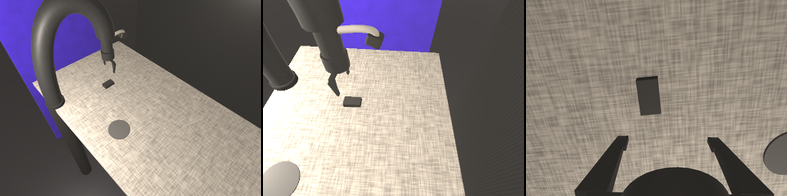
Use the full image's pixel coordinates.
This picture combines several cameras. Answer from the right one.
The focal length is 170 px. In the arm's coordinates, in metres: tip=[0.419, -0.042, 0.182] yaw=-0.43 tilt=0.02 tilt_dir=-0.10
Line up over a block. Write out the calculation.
Block: at (648, 95)
Going straight down, the gripper lands at: (661, 92)
Offset right in the picture ≈ -0.021 m
Offset up in the picture ≈ 0.002 m
Picture right, in the arm's axes = (cos(yaw), sin(yaw)) = (cos(-0.43), sin(-0.43)) = (0.909, -0.417)
Picture up, in the arm's axes = (-sin(yaw), cos(yaw)) = (0.417, 0.909)
Move = offset right × picture right + offset up × picture up = -0.021 × (0.909, -0.417) + 0.002 × (0.417, 0.909) = (-0.018, 0.011) m
Target = tip + move = (0.419, -0.042) + (-0.018, 0.011) = (0.401, -0.031) m
Distance to move = √((-0.018)² + 0.011²) = 0.021 m
Lined up to begin with (within 0.02 m)? 0.021 ≥ 0.02, so no
